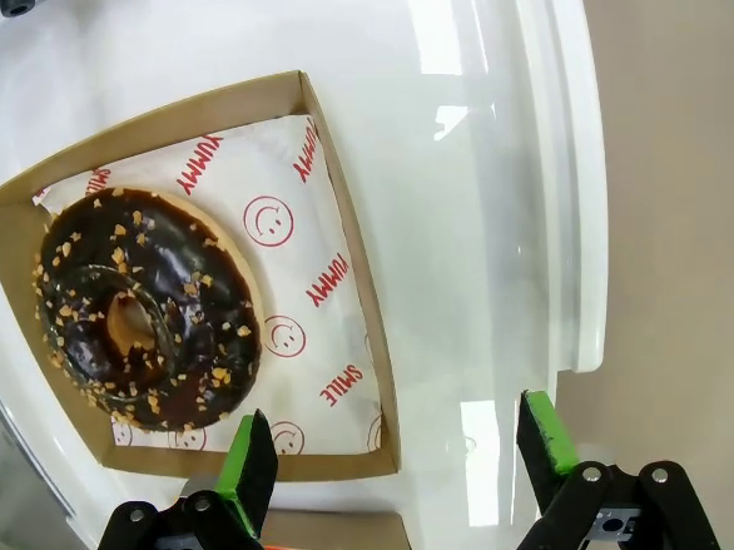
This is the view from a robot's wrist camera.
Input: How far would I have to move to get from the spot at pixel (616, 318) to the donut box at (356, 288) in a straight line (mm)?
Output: From the spot at pixel (616, 318) to the donut box at (356, 288) it is 108 mm.
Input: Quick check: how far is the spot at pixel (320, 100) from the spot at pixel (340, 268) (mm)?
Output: The spot at pixel (320, 100) and the spot at pixel (340, 268) sit about 56 mm from each other.
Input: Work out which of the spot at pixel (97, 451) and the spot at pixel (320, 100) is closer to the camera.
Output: In the depth comparison of the spot at pixel (97, 451) and the spot at pixel (320, 100), the closer one is the spot at pixel (320, 100).
